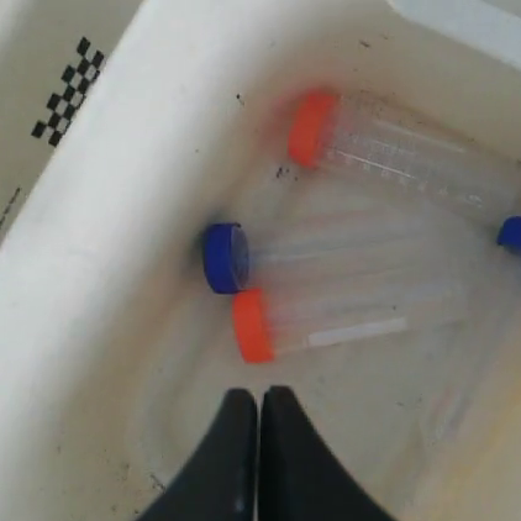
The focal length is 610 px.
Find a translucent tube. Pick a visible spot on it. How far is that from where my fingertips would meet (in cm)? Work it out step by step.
Where the fingertips would meet: pixel (259, 432), depth ≈ 12.0 cm
Translucent tube: pixel (342, 135), depth ≈ 29.6 cm
Ahead = object depth − fingertip depth = 29.6 − 12.0 = 17.6 cm
Right of the fingertips ≈ 3.9 cm
Down from the fingertips ≈ -9.8 cm
Distance = √(ahead² + right² + down²) = √(17.6² + 3.9² + (-9.8)²) = 20.5 cm
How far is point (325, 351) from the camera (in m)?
0.300
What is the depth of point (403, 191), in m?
0.297
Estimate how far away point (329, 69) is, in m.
0.264
